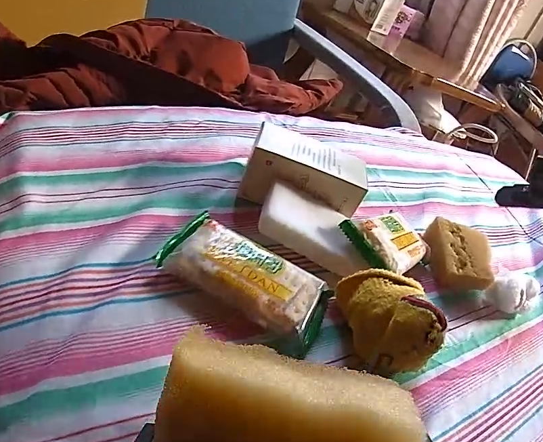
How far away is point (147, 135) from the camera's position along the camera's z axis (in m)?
0.376

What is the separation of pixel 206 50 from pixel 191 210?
320 mm

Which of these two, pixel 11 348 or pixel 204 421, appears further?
pixel 11 348

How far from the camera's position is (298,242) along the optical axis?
0.295 meters

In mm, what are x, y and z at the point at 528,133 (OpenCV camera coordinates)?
(1093, -444, 1548)

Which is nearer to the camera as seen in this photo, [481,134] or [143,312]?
[143,312]

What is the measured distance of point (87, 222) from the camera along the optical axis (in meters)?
0.270

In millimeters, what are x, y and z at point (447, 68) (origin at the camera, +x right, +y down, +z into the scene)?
(572, -543, 1257)

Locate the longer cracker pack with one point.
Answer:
[247,282]

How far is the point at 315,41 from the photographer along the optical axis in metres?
0.934

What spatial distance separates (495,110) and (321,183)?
1143 millimetres

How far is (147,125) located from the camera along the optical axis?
389 mm

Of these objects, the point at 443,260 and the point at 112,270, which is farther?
the point at 443,260

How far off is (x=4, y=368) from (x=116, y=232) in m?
0.119

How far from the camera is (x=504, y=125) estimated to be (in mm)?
1650

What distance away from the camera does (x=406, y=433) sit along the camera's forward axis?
83 mm

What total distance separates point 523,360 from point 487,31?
1451 mm

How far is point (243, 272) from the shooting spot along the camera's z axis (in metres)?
0.255
